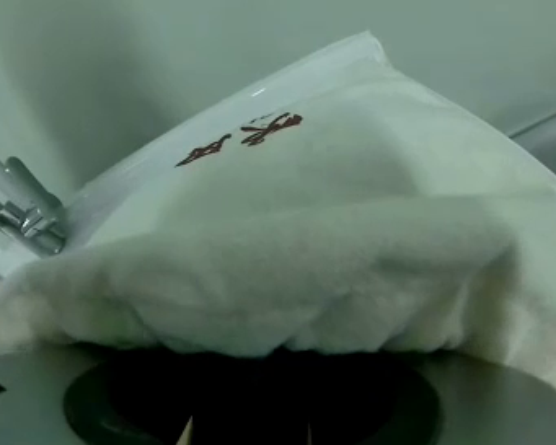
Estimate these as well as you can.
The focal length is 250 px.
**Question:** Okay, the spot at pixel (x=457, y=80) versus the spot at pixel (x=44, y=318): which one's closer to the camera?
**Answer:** That's the spot at pixel (x=44, y=318).

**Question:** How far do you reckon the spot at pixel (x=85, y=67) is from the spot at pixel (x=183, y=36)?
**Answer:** Somewhere around 17.0 cm.

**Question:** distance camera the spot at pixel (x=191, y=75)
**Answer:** About 30.9 cm.

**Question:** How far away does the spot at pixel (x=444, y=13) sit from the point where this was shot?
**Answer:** Maybe 26.4 cm.

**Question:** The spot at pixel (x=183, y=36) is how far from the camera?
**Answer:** I'd say 26.8 cm.

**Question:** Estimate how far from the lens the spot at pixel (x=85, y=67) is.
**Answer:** Maybe 26.7 cm.

